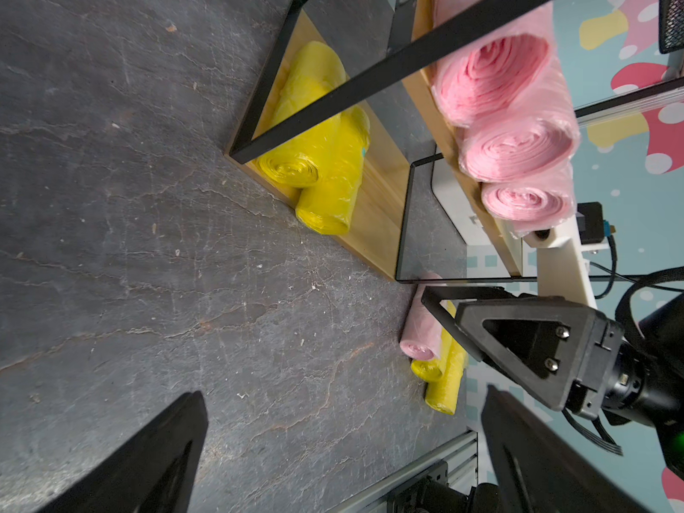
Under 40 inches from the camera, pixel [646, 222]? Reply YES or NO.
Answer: YES.
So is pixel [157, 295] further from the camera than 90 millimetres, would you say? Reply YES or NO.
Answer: YES.
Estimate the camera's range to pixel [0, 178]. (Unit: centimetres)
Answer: Roughly 14.5 centimetres.
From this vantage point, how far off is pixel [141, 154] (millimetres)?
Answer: 193 millimetres from the camera.
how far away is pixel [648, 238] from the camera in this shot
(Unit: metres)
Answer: Estimated at 0.582 metres.
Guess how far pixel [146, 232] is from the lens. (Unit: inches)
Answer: Pixel [146, 232] sits about 7.6 inches away.
